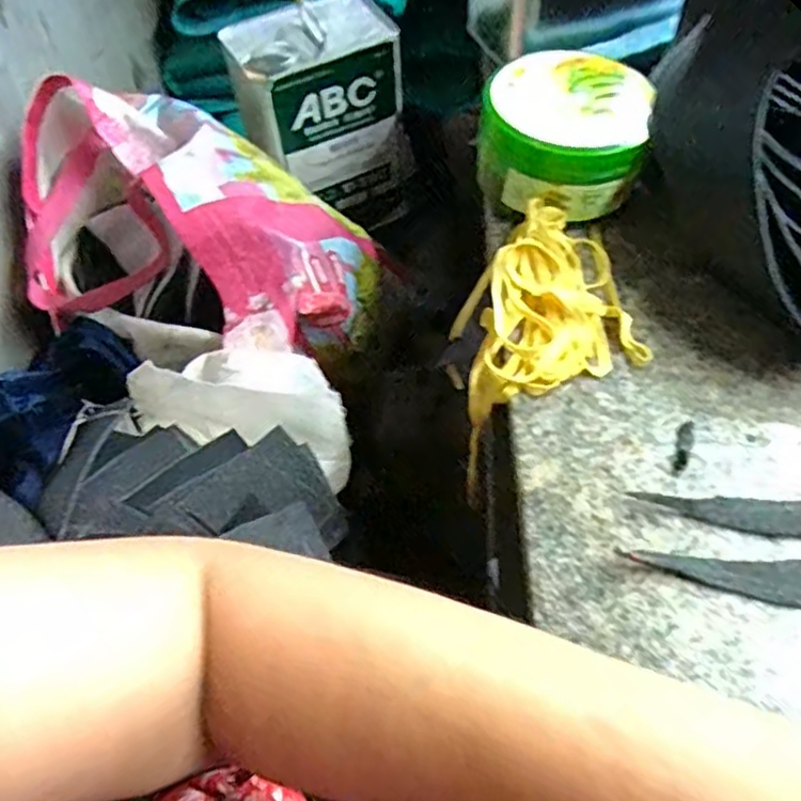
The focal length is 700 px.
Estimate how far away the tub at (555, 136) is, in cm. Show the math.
Edges: (477, 136), (649, 136)
Actual span ~ 10.6 cm
Apparent span = 649 - 477 = 172 px
Distance from the camera = focal length * actual span / apparent span = 700 * 10.6 / 172 = 43.1 cm
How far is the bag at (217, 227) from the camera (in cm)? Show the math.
Edges: (22, 193), (376, 245)
Actual span ~ 32.1 cm
Apparent span = sqrt((376 - 22)**2 + (245 - 193)**2) = 358 px
Distance from the camera = focal length * actual span / apparent span = 700 * 32.1 / 358 = 62.8 cm
